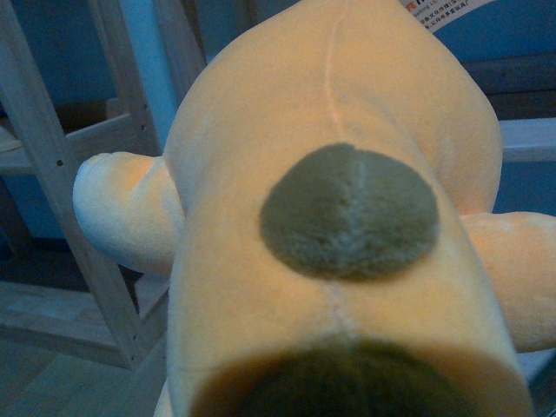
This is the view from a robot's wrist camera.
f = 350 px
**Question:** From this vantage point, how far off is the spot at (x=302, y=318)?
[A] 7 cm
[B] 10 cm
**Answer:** [A]

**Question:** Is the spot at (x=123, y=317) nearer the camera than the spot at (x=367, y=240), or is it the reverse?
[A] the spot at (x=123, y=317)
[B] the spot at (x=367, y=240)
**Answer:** [B]

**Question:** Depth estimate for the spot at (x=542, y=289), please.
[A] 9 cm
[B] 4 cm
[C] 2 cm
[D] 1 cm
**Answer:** [A]

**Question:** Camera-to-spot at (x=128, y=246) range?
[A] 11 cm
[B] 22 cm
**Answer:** [A]

